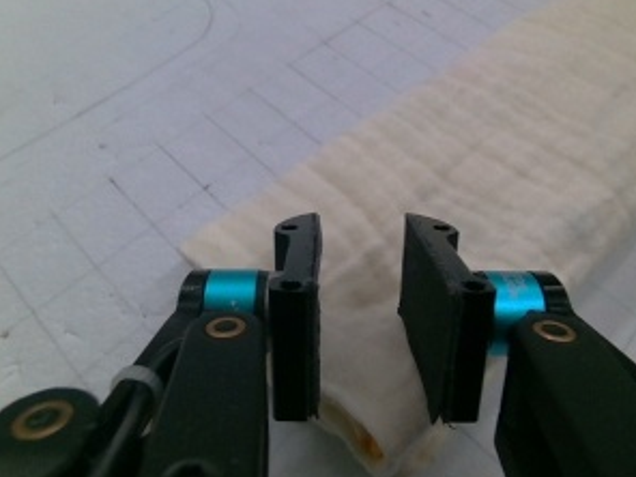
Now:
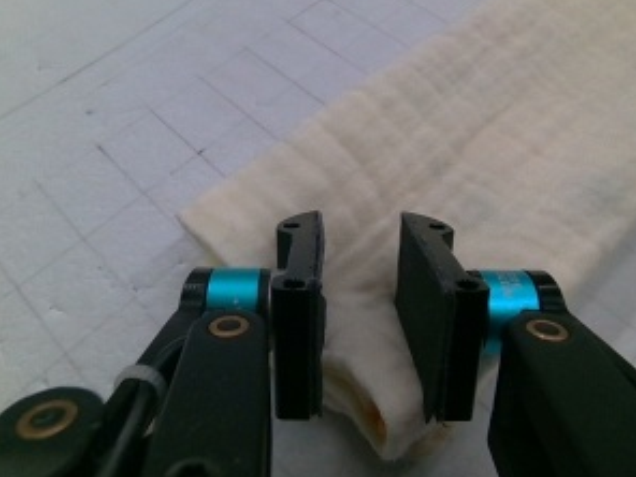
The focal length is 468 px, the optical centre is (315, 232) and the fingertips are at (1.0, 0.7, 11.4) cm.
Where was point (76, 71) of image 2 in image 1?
[90, 107]
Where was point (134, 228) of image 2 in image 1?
[143, 258]
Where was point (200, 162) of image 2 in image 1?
[206, 196]
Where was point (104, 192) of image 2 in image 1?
[115, 223]
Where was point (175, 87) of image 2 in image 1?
[183, 124]
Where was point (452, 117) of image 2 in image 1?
[435, 149]
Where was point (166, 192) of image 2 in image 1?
[174, 224]
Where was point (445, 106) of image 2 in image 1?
[427, 141]
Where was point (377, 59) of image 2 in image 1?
[370, 102]
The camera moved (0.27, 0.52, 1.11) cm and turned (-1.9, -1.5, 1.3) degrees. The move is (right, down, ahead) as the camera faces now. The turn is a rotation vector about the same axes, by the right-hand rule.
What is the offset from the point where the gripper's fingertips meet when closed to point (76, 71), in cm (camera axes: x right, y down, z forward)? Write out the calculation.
Match in image 1: (90, 107)
Lens distortion: small
With the camera's turn undone = (90, 107) rotated by (1.9, 1.5, -1.3) degrees = (100, 97)
Shift in y = 97 − 71 = 26 px
Pixels from centre = 97 − 232 = -135 px
Depth = (focal length × move down − pixels from centre × move ahead) / shift = (468 × 0.52 − (-135) × 1.11) / 26 = (243.36 − (-149.85)) / 26 = 393.21 / 26 = 15.1 cm
Right of the camera = (x − centre x) × depth / focal length = (76 − 315) × 15.1 / 468 = -7.7 cm
Down from the camera = (y − centre y) × depth / focal length = (71 − 232) × 15.1 / 468 = -5.2 cm
From the fingertips = (right, down, depth) − fingertips = (-7.7, -5.2, 15.1) − (1.0, 0.7, 11.4) = (-8.7, -5.9, 3.7) cm
Would closing now pinch that exact spot? no
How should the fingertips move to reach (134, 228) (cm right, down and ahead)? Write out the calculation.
Match in image 1: (143, 258)
Lens distortion: small
With the camera's turn undone = (143, 258) rotated by (1.9, 1.5, -1.3) degrees = (157, 246)
Shift in x = 157 − 134 = 23 px
Pixels from centre = 157 − 315 = -158 px
Depth = (focal length × move right − pixels from centre × move ahead) / shift = (468 × 0.27 − (-158) × 1.11) / 23 = (126.36 − (-175.38)) / 23 = 301.74 / 23 = 13.1 cm
Right of the camera = (x − centre x) × depth / focal length = (134 − 315) × 13.1 / 468 = -5.1 cm
Down from the camera = (y − centre y) × depth / focal length = (228 − 232) × 13.1 / 468 = -0.1 cm
From the fingertips = (right, down, depth) − fingertips = (-5.1, -0.1, 13.1) − (1.0, 0.7, 11.4) = (-6.1, -0.8, 1.7) cm
Would closing now pinch that exact spot? no
